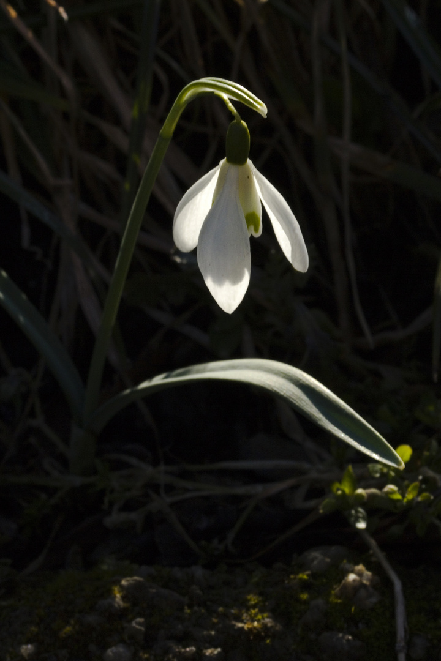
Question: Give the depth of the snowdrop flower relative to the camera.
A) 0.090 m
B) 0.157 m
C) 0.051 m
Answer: B

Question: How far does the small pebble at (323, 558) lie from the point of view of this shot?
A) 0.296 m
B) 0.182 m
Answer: B

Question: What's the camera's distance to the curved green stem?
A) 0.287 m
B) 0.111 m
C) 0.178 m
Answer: C

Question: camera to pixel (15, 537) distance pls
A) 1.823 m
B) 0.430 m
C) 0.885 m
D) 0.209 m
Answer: D

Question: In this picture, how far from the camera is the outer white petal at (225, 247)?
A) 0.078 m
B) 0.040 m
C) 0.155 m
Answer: C

